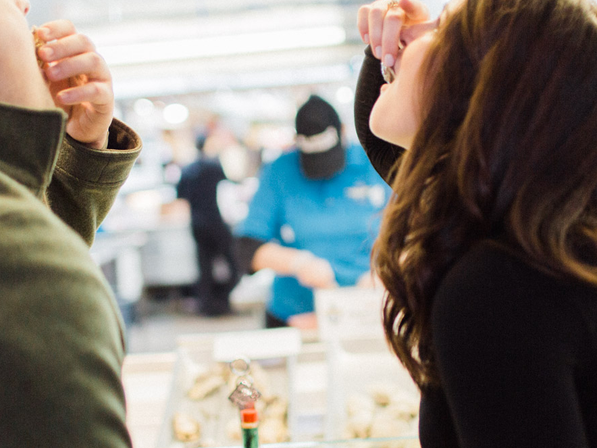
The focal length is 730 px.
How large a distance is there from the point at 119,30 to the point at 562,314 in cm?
631

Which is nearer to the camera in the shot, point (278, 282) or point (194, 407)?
point (194, 407)

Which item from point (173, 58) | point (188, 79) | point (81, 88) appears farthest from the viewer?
point (188, 79)

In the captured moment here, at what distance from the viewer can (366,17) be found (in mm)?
1340

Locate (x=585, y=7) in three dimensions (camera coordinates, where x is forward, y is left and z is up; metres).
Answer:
(0.95, -0.36, 0.27)

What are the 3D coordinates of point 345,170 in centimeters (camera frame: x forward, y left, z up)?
(347, -22, 25)

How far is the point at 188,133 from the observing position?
43.4ft

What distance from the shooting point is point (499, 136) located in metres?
0.90

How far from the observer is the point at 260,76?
12.3 metres

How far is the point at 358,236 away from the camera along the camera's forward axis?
3441mm

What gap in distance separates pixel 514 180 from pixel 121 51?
23.6 feet

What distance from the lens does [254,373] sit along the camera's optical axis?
2.35 meters

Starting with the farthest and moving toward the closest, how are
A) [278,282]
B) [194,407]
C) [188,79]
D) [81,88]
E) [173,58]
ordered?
[188,79], [173,58], [278,282], [194,407], [81,88]

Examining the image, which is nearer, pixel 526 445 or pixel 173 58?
pixel 526 445

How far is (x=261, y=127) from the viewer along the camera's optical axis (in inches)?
728

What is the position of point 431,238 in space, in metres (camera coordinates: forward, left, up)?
(0.93, -0.17, -0.02)

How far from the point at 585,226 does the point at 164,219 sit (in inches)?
371

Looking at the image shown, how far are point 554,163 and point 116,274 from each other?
720cm

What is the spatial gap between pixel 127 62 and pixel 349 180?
5.63 m

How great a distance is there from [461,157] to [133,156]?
0.69 metres

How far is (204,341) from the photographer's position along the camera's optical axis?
2536 mm

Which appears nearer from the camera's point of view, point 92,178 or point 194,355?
point 92,178

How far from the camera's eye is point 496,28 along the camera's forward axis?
3.07ft
